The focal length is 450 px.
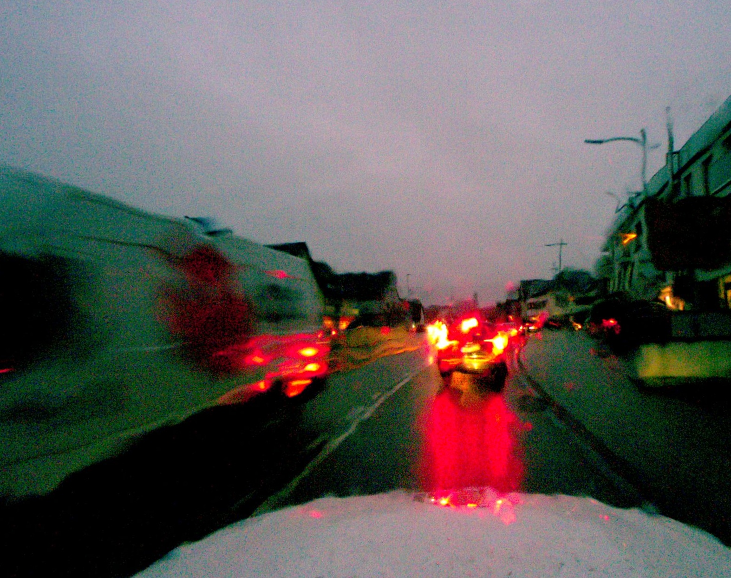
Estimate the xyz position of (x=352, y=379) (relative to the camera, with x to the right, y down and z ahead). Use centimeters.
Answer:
(-29, 253, 1280)

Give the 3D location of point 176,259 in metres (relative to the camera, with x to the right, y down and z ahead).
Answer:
(-1.59, -0.24, 4.30)

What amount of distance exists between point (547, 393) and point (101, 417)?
26.4 feet

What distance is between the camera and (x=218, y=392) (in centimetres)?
453

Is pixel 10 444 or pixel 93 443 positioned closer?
pixel 10 444

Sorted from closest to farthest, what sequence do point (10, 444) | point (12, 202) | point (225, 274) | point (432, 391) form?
1. point (10, 444)
2. point (12, 202)
3. point (225, 274)
4. point (432, 391)

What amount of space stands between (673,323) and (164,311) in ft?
57.2

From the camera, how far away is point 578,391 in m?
8.58

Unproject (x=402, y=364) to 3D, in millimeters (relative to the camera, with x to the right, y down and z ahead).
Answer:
(1530, 2898, 17283)

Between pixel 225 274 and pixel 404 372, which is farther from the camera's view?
pixel 404 372

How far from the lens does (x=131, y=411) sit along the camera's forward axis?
137 inches

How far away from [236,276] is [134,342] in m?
1.80

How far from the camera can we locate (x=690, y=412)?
5791 millimetres

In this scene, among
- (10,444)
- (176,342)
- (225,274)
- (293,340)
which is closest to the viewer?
(10,444)

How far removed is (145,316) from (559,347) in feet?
71.5

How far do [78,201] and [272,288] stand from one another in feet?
8.96

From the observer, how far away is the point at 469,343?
11.1 metres

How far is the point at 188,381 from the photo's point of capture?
4141 mm

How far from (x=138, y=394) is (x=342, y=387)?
7893 mm

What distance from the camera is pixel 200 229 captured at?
4.84m

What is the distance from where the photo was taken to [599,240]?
31.8ft

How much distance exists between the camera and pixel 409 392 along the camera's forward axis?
9.91 metres

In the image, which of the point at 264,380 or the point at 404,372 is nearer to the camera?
the point at 264,380
